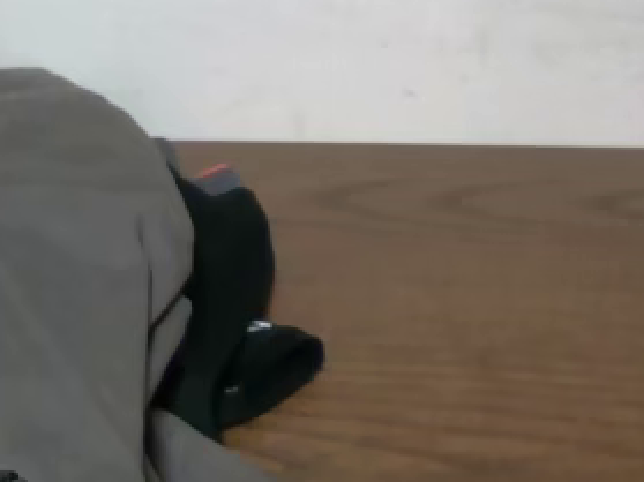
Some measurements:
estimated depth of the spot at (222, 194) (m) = 0.49
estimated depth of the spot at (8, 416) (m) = 0.26
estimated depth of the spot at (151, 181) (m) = 0.41
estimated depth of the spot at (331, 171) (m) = 0.57
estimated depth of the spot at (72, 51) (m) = 0.59
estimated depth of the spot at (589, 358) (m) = 0.38
